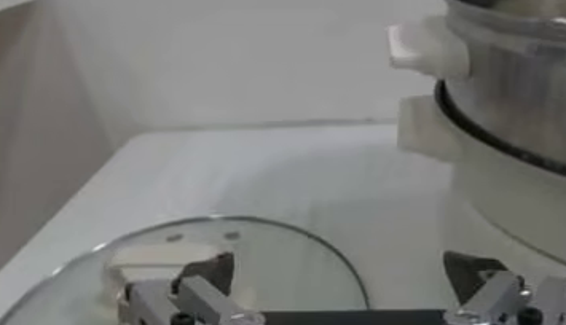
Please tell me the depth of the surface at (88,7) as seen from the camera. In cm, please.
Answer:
About 69.5 cm.
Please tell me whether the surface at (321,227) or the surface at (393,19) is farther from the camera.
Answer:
The surface at (393,19).
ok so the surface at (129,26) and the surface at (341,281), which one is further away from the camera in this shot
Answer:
The surface at (129,26).
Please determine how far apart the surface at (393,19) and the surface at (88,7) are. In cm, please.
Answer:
About 39.8 cm.
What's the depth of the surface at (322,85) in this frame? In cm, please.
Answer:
About 69.3 cm.
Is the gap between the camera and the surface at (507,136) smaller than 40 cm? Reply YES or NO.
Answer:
YES.
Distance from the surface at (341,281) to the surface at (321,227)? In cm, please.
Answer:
About 8.7 cm.
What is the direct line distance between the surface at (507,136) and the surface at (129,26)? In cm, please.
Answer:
About 55.7 cm.
